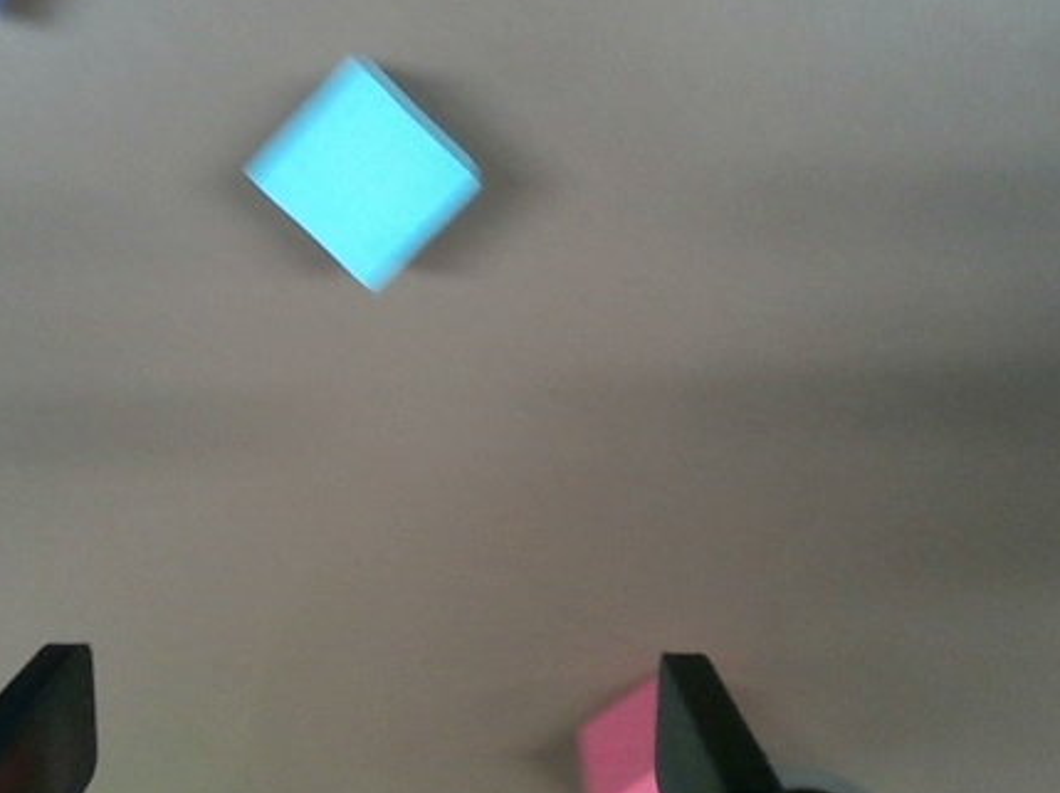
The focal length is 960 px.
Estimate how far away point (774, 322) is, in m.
0.419
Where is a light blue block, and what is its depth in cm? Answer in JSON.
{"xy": [364, 174], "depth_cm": 35.1}
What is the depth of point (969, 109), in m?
0.391
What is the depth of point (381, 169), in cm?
35.1
